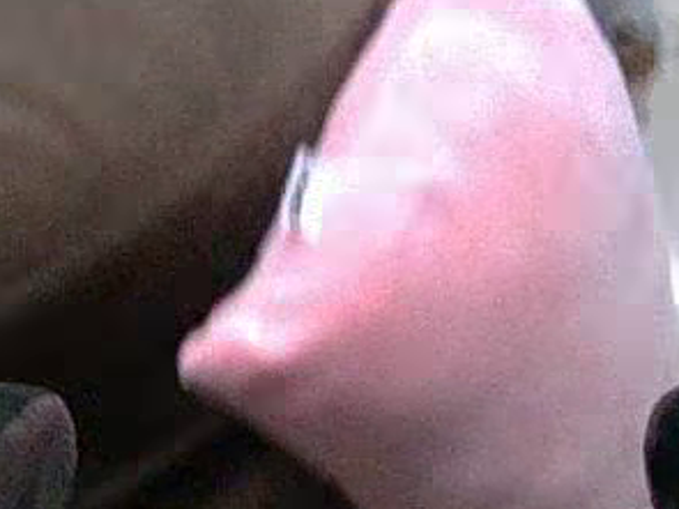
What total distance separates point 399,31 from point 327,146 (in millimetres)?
69

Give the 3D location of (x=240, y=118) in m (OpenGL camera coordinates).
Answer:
(-0.042, 0.056, -0.401)

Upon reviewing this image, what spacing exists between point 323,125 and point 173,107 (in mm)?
68

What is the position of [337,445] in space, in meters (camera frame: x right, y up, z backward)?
(-0.001, -0.071, -0.349)

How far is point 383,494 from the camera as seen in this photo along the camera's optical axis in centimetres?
37.9

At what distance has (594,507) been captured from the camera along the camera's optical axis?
0.43 meters

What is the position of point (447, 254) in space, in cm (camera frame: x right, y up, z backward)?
(4.0, 0.0, -35.7)

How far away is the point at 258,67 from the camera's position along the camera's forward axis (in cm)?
41.1

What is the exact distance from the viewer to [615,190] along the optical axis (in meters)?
0.42

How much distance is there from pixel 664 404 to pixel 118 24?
1.159 feet

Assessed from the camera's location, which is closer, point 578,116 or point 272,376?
point 272,376

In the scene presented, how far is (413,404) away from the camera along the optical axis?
0.35 m

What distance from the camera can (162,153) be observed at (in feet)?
1.27

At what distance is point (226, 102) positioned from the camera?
0.40 meters

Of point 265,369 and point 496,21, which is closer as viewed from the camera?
point 265,369

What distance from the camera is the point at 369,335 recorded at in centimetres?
33.9

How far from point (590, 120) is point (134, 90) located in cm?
19.5

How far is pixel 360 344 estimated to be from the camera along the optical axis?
1.107 feet

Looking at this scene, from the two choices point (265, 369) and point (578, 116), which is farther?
point (578, 116)

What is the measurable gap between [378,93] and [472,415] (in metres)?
0.14

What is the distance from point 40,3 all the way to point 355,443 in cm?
23.8
